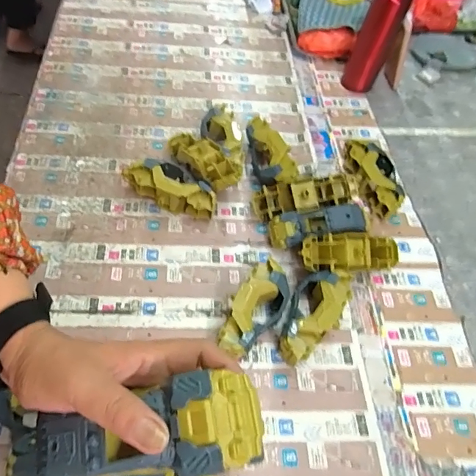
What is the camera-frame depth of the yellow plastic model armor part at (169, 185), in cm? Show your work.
Edge pixels: (129, 165), (214, 214)
Real size parallel to the image plane ~ 17.2 cm
Size in pixels = sqrt((214 - 129)**2 + (214 - 165)**2) = 98 px
Focal length ~ 420 px
Distance = focal length * real size / size in pixels = 420 * 17.2 / 98 = 73.7 cm
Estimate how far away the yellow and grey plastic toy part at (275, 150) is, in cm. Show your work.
Edge pixels: (256, 116), (273, 185)
Real size parallel to the image plane ~ 13.4 cm
Size in pixels = sqrt((273 - 256)**2 + (185 - 116)**2) = 71 px
Distance = focal length * real size / size in pixels = 420 * 13.4 / 71 = 79.3 cm
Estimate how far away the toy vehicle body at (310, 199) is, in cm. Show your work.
Edge pixels: (251, 207), (357, 181)
Real size parallel to the image plane ~ 18.6 cm
Size in pixels = sqrt((357 - 251)**2 + (207 - 181)**2) = 109 px
Distance = focal length * real size / size in pixels = 420 * 18.6 / 109 = 71.7 cm
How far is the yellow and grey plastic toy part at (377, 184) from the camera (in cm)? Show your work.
Edge pixels: (350, 139), (394, 214)
Real size parallel to the image plane ~ 16.4 cm
Size in pixels = sqrt((394 - 350)**2 + (214 - 139)**2) = 87 px
Distance = focal length * real size / size in pixels = 420 * 16.4 / 87 = 79.2 cm
